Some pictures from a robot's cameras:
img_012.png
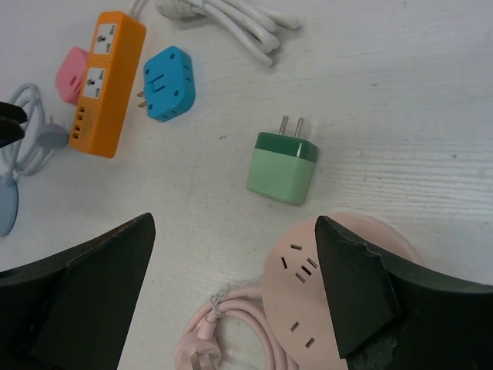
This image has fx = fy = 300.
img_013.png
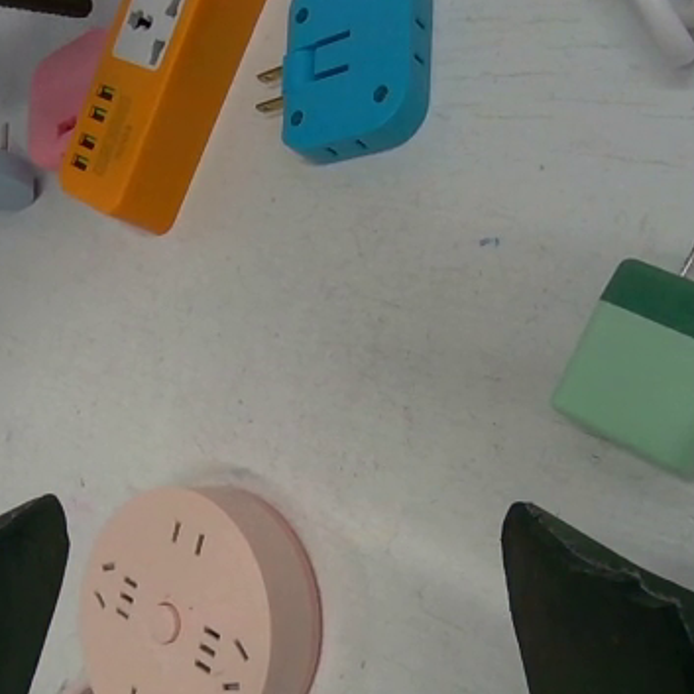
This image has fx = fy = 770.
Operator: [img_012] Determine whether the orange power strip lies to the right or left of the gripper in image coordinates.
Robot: left
